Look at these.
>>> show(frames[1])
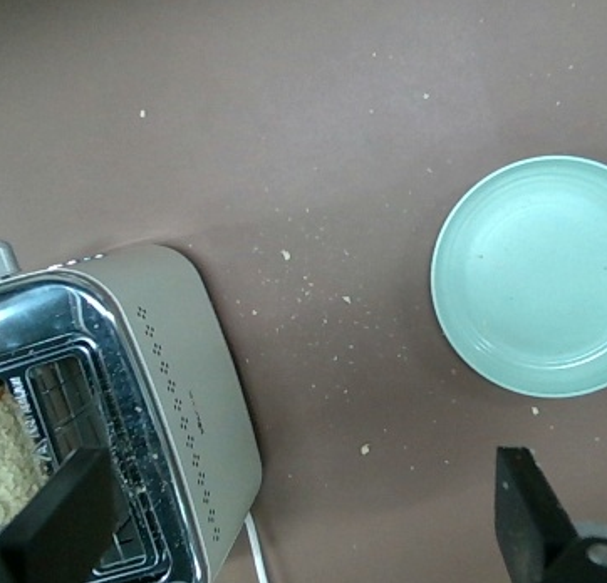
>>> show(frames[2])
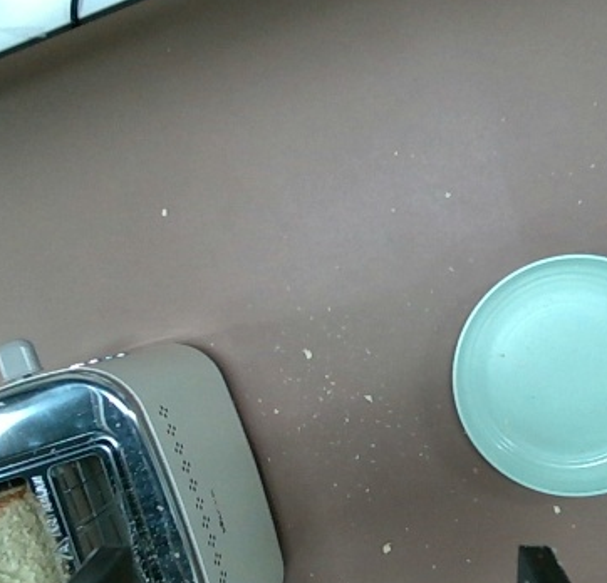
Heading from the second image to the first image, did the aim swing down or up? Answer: down
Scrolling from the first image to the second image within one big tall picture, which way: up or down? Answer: up
